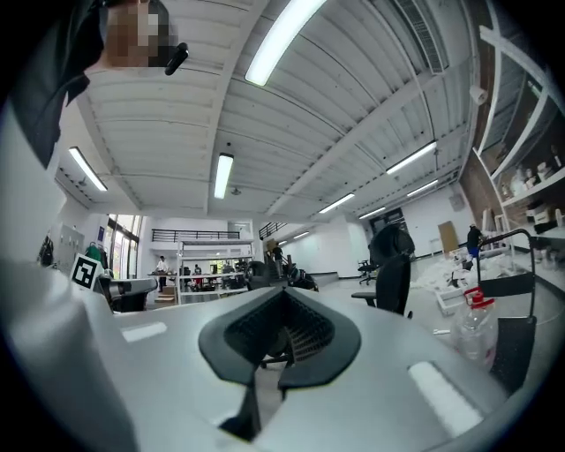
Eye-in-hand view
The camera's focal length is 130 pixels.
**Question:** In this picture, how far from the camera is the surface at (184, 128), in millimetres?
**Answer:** 1308 mm.

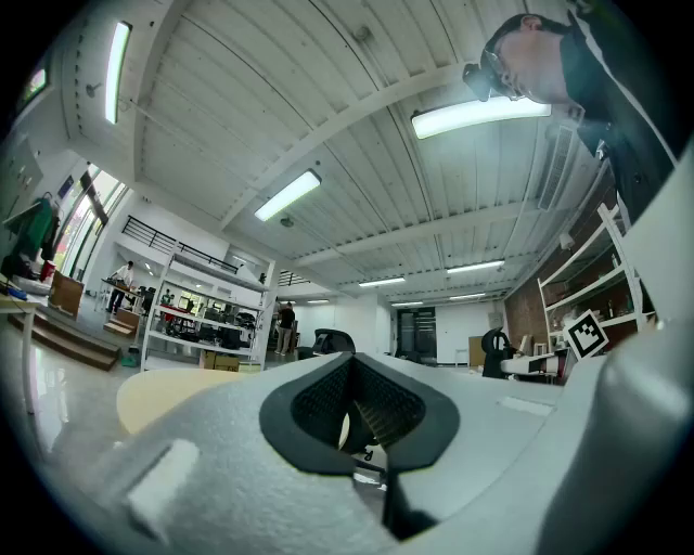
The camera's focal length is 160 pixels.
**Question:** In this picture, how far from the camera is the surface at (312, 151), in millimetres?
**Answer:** 1522 mm.

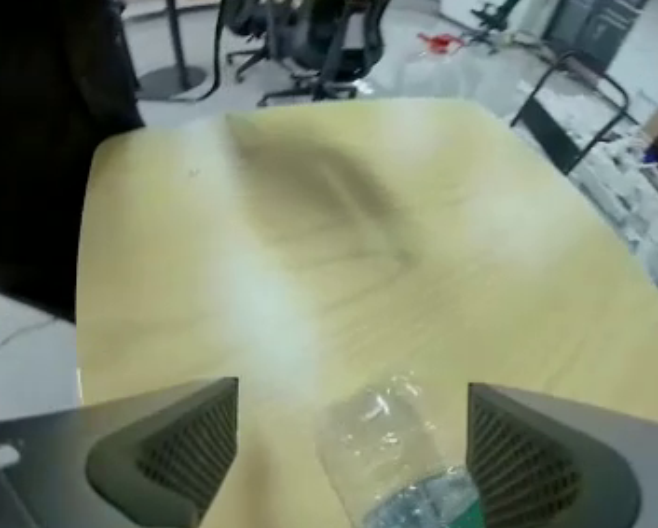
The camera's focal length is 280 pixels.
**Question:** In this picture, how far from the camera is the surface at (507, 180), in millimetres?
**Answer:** 357 mm.

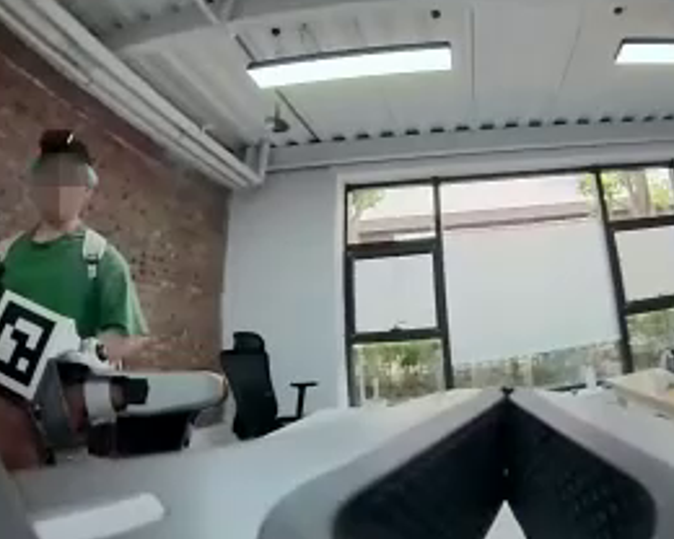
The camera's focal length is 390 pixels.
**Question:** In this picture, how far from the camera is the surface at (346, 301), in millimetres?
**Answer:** 3831 mm.

